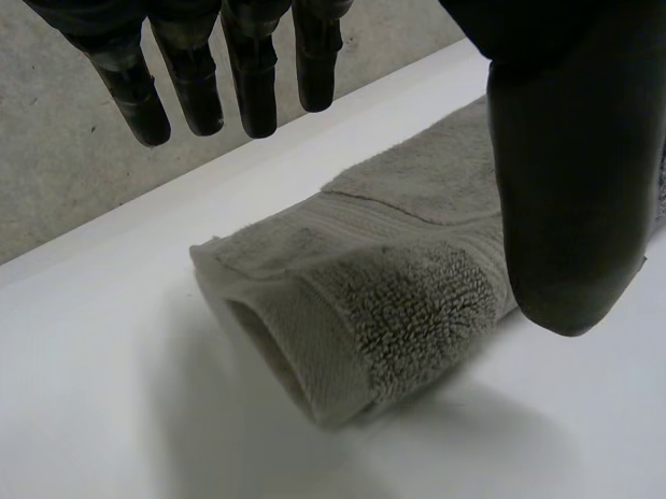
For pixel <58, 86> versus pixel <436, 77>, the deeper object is pixel <436, 77>.
